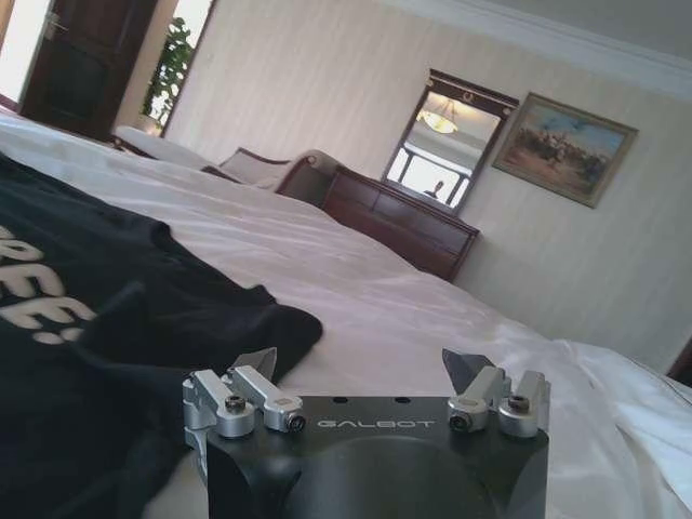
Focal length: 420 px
Can you tell how far the spot at (544, 230) is from the camera? In cm, please. Roughly is fine. Write numbers in words.
=> three hundred nineteen centimetres
How far is the spot at (630, 291) from the spot at (471, 263)? In cm, please. Roughly is fine. Write numbers in words.
=> one hundred eleven centimetres
Tell me the distance between the camera and the spot at (601, 191). In cm, please. Roughly is fine. Write numbers in words.
=> three hundred five centimetres
